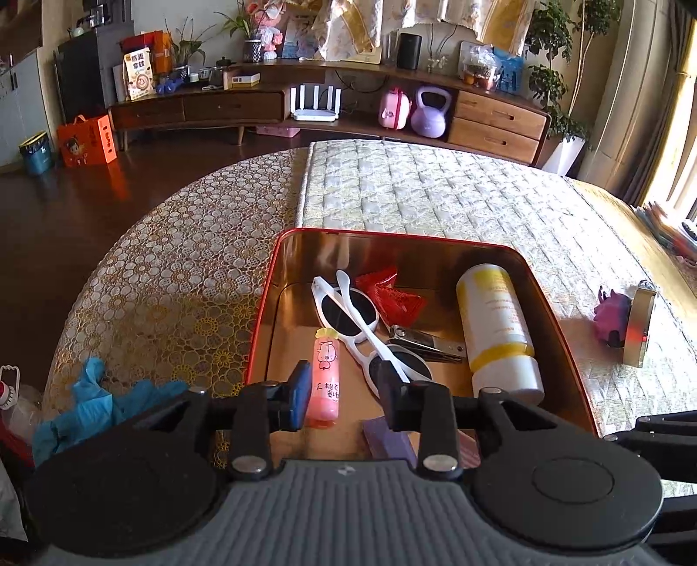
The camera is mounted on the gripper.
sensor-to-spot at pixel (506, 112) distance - 129 centimetres
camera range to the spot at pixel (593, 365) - 22 centimetres
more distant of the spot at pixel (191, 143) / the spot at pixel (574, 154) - the spot at pixel (191, 143)
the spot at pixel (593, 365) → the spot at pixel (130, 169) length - 200 centimetres
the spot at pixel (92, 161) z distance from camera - 146 centimetres
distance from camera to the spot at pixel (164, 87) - 138 centimetres
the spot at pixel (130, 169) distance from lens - 143 centimetres
